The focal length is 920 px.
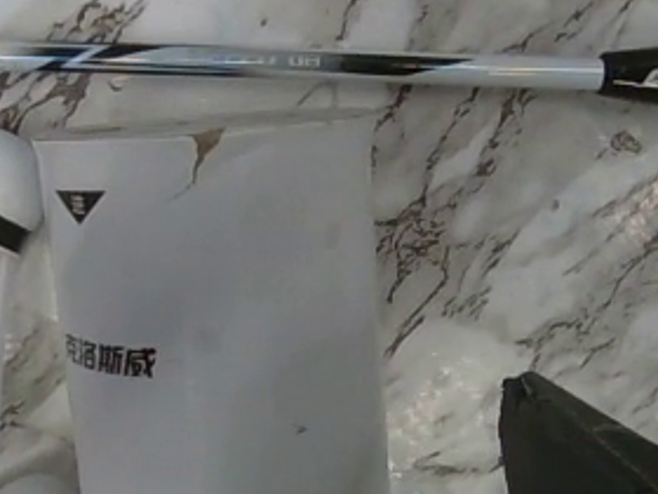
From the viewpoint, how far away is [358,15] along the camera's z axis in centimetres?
21.5

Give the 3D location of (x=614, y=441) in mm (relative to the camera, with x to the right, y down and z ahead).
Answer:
(35, 24, 113)

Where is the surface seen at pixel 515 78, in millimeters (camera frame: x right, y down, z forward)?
(41, -37, 206)

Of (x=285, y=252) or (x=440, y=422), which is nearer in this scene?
(x=285, y=252)

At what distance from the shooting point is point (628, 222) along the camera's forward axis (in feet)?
0.737

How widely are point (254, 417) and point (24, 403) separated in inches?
3.61

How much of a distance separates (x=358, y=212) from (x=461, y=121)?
0.191 feet

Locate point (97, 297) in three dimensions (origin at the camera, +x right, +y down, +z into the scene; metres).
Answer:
(-0.042, 0.009, 0.164)

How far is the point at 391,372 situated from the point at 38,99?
108 millimetres

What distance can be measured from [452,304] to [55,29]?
4.53 inches

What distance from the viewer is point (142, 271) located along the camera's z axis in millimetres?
158

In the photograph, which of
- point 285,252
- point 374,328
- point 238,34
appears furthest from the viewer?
point 238,34

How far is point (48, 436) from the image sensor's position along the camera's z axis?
231mm

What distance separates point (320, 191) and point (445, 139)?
66 millimetres

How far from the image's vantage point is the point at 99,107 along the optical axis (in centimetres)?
21.7

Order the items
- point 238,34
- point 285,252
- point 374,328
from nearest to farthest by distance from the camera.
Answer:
point 285,252 → point 374,328 → point 238,34

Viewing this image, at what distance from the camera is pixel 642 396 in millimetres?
232

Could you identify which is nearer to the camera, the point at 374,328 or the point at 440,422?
the point at 374,328

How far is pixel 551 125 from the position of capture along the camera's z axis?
22.0 cm

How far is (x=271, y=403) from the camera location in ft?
0.539

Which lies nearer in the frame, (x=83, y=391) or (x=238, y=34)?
(x=83, y=391)

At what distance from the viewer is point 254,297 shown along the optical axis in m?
0.160

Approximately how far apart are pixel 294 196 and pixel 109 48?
0.072 metres
